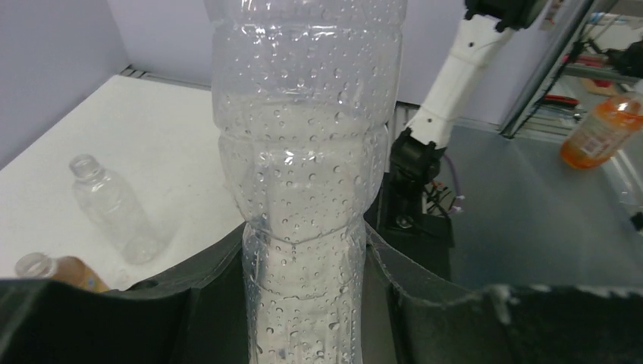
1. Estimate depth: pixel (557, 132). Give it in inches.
32.9 in.
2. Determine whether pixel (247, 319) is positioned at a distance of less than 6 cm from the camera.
No.
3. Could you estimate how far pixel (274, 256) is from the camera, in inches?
4.2 in.
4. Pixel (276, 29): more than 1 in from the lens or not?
Yes.
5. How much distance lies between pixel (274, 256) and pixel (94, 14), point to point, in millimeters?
945 mm.
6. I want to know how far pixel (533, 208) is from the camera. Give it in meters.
0.662 m.
